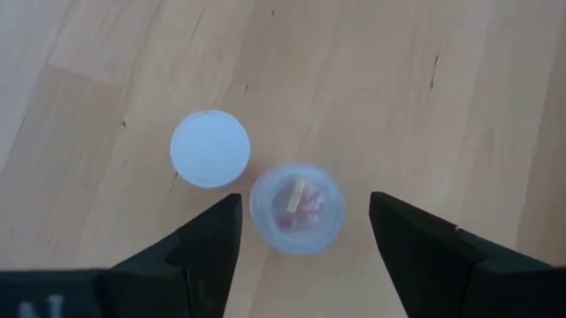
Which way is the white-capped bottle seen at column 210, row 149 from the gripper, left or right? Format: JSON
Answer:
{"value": "left"}
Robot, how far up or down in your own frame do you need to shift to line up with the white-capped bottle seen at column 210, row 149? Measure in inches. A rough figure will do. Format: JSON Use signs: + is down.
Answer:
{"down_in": -1}
